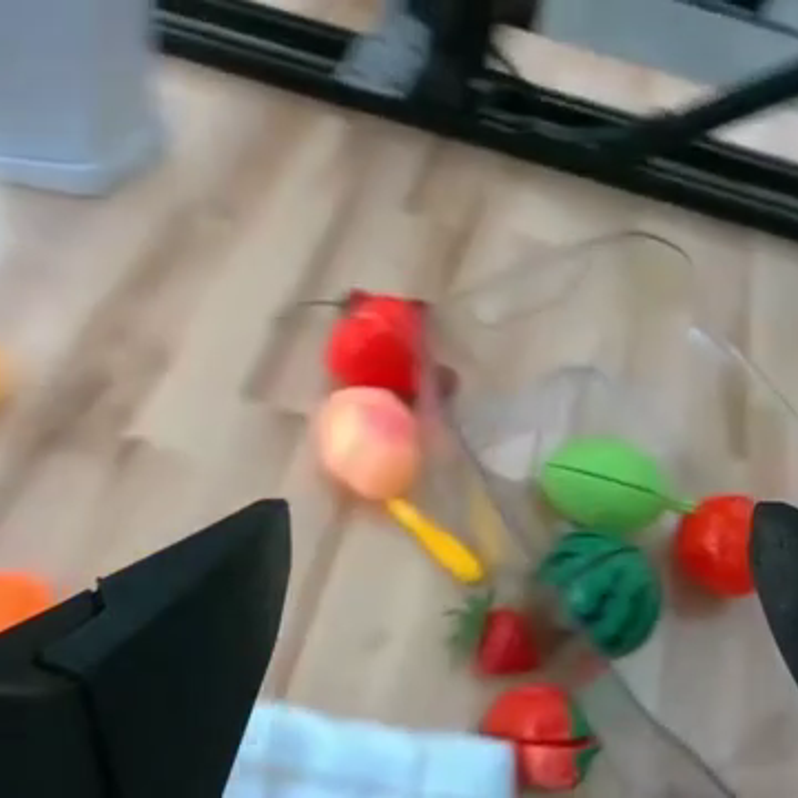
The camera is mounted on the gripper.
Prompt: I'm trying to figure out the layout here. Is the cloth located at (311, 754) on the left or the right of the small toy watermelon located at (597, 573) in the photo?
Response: left

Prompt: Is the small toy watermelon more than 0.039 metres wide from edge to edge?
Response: yes

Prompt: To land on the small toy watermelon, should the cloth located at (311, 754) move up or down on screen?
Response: up

